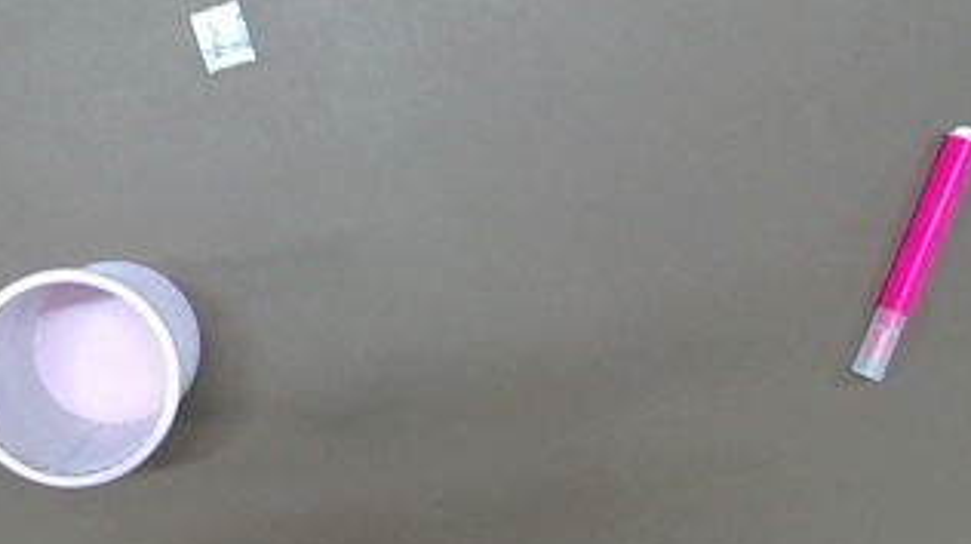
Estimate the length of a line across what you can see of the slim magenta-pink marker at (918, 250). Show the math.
Real size ≈ 13.1 cm
Opposite edges: (867, 379), (968, 128)
Size in the image = √((968 − 867)² + (379 − 128)²) = 271 px
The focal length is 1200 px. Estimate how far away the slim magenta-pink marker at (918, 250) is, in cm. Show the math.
Depth = focal length × real size ÷ size in the image = 1200 × 13.1 ÷ 271 = 58.0 cm
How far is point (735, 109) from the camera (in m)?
0.574
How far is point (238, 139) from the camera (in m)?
0.568
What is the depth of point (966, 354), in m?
0.590
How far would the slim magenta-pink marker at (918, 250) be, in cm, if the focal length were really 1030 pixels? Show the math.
Depth = focal length × real size ÷ size in the image = 1030 × 13.1 ÷ 271 = 49.8 cm
